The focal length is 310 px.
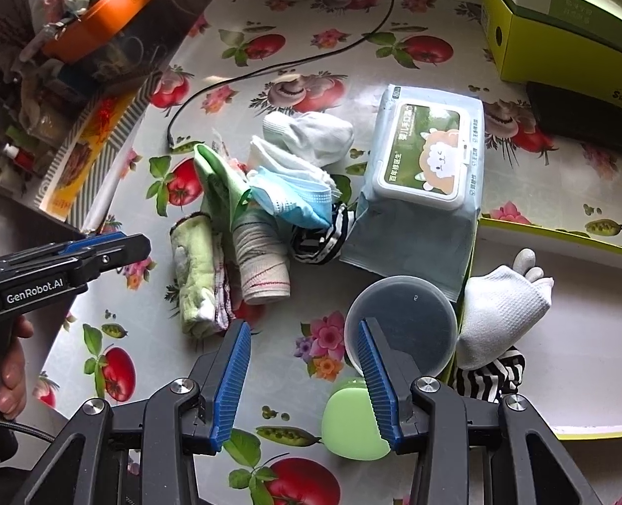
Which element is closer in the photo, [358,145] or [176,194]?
[358,145]

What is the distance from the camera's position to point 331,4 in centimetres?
39.7

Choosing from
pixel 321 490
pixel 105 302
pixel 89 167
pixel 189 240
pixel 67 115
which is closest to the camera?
pixel 321 490

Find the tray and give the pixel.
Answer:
(601, 258)

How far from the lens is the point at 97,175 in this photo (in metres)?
0.41

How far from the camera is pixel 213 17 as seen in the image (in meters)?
0.39

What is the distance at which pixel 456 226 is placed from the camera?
189mm

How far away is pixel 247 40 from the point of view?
1.347ft

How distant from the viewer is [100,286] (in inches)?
13.56

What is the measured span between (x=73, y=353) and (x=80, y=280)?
0.31 meters

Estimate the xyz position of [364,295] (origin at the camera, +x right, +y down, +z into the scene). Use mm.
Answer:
(33, 27, 189)

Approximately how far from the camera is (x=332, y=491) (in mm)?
201

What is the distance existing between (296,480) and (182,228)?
0.26 m

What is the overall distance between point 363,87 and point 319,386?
31.9 cm

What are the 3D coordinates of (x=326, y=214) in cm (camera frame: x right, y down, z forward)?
(1.2, -2.9, 23.3)

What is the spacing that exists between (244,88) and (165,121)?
0.13 meters

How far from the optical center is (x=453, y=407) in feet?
0.22

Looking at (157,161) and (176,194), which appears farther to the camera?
(157,161)

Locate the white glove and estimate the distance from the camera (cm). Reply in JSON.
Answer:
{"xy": [502, 313], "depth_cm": 15.8}
